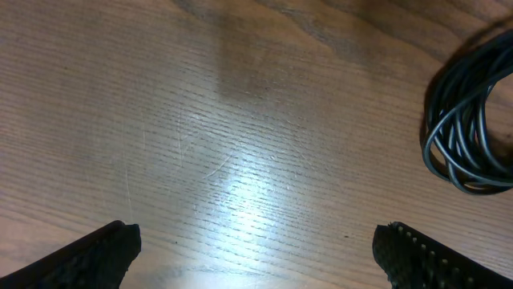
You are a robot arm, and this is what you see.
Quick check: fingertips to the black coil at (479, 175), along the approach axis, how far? 6.1 centimetres
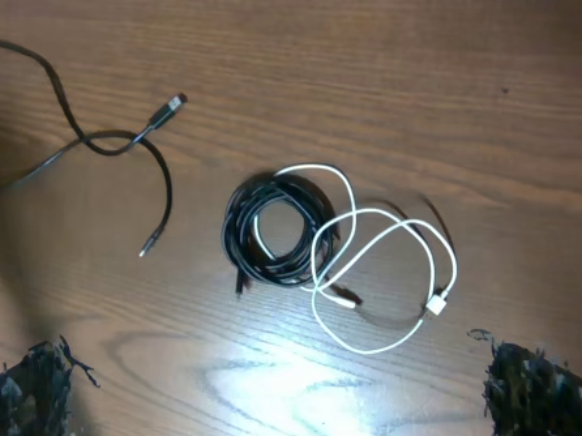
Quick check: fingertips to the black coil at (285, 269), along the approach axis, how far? 28.7 centimetres
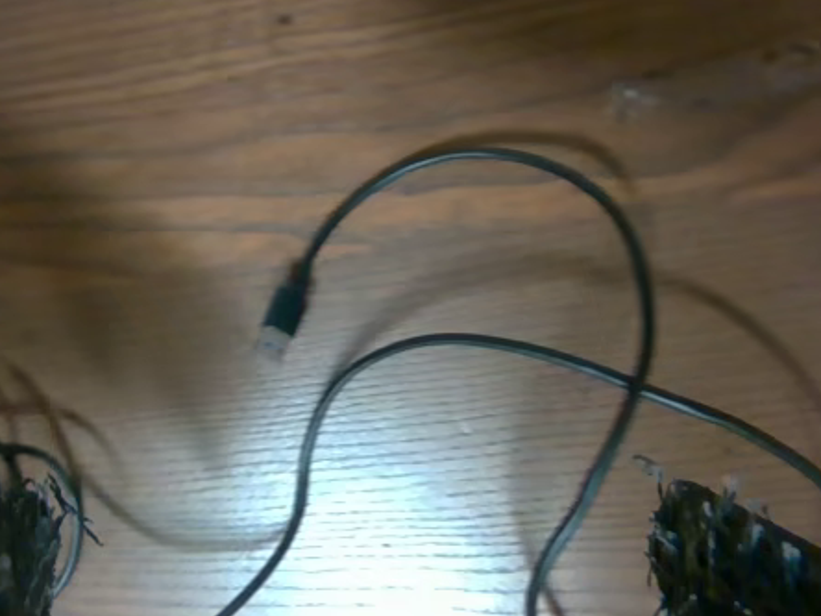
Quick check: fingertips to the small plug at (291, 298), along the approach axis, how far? 15.6 centimetres
